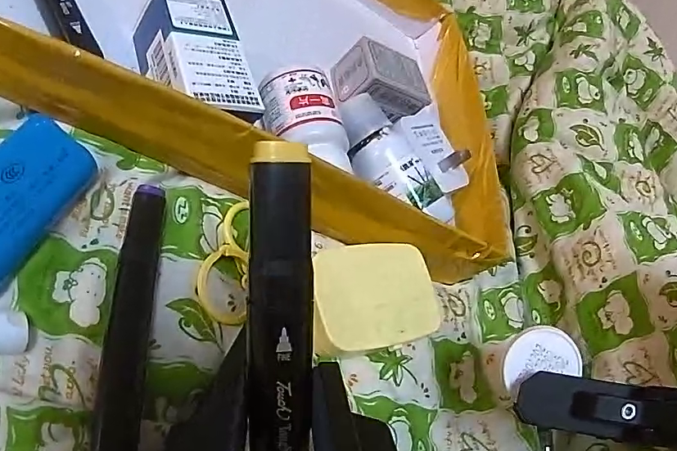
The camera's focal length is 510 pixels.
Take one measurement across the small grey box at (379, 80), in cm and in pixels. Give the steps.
Real span ≈ 5.8 cm
Edge pixels: (338, 62), (429, 102)
Apparent span = √((429 − 338)² + (102 − 62)²) = 99 px
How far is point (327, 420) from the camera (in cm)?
9.5
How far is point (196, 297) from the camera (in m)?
0.183
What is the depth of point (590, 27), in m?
0.322
